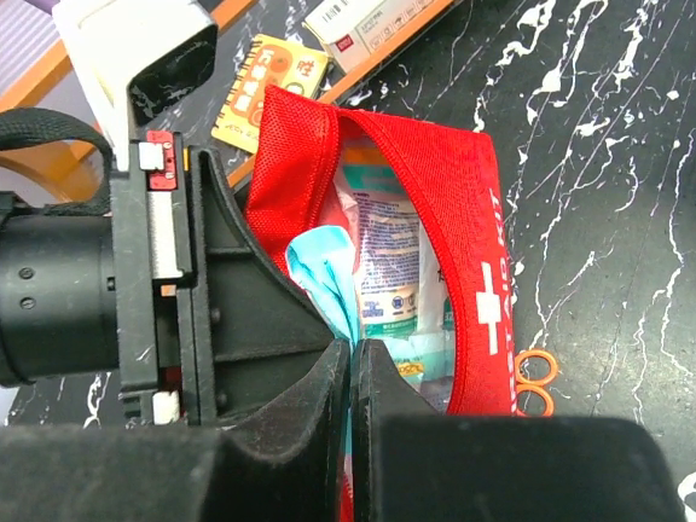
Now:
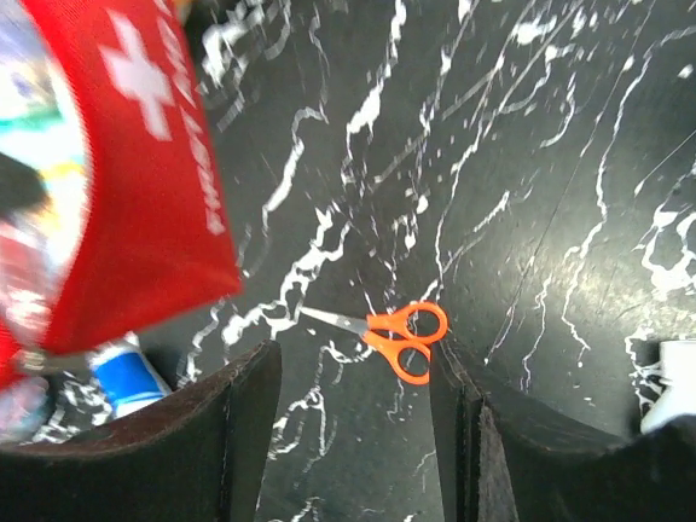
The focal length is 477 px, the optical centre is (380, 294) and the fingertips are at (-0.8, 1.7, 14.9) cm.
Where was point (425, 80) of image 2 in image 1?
[508, 171]
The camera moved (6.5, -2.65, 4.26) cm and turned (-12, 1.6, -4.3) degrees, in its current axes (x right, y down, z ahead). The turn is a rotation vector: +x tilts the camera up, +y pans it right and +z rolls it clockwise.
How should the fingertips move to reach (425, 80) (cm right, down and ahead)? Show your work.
Same point in image 1: (508, 171)
Lens distortion: small
Without the rotation = (508, 171) rotated by (12, -1.6, 4.3) degrees = (517, 69)
Shift in x = 517 - 425 = 92 px
Pixels from centre = 517 - 380 = 137 px
Depth = (focal length * move right - pixels from centre * move ahead) / shift = (477 * 6.5 - 137 * 4.26) / 92 = (3100.5 - 583.62) / 92 = 2516.88 / 92 = 27.4 cm
Right of the camera = (x - centre x) * depth / focal length = (425 - 380) * 27.4 / 477 = 2.6 cm
Down from the camera = (y - centre y) * depth / focal length = (80 - 294) * 27.4 / 477 = -12.3 cm
Offset = (right, down, depth) - fingertips = (2.6, -12.3, 27.4) - (-0.8, 1.7, 14.9) = (3.4, -14.0, 12.5) cm
If I closed now, would that point be between the fingertips? no
